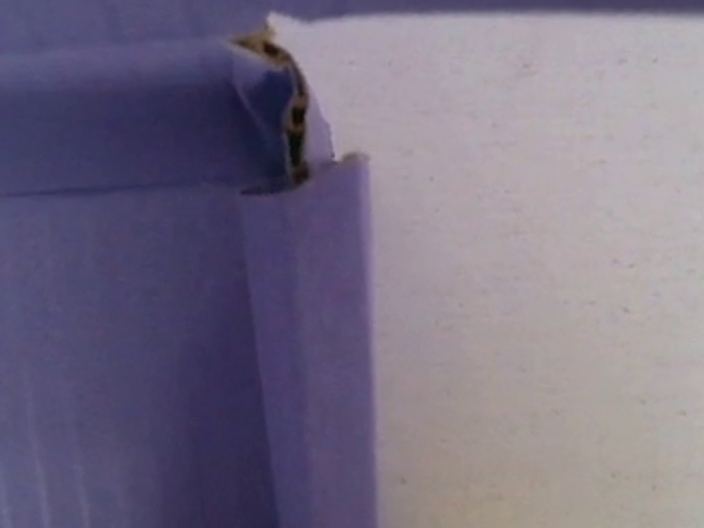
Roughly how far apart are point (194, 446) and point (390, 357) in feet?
0.081

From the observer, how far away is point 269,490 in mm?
88

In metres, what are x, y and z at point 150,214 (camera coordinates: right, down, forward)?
(-0.022, -0.005, 0.085)

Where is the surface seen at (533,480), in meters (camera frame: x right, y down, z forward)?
(0.022, 0.026, 0.095)

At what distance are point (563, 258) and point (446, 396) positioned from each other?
2.1 centimetres

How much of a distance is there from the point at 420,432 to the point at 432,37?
0.148 feet

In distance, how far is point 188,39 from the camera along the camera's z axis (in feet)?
0.269

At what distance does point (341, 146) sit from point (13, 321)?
41 mm

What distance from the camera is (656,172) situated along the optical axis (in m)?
0.091

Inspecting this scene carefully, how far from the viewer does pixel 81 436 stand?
0.285 ft

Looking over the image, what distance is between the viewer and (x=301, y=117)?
8.2cm

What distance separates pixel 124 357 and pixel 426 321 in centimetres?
3.4

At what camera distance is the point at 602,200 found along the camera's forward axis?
0.091 m

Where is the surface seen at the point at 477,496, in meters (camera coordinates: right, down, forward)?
(0.015, 0.028, 0.094)

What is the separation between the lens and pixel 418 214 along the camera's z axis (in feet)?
0.295

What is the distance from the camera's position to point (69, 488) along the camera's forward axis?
87mm

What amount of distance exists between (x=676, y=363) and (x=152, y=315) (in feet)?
0.203

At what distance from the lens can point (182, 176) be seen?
0.084 m
